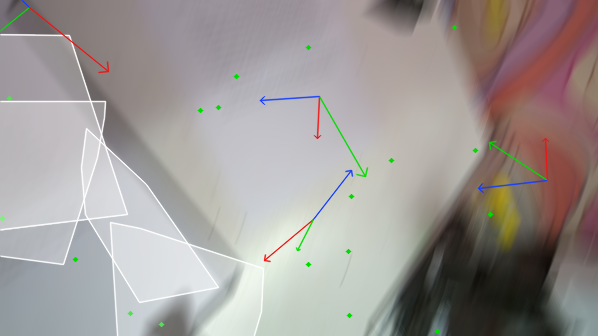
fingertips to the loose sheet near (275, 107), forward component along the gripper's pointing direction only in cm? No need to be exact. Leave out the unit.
20

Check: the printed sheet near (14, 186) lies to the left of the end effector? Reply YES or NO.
YES.

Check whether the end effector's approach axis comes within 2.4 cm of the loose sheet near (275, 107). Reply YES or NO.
NO.

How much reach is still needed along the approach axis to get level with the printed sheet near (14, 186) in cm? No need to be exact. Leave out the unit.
9

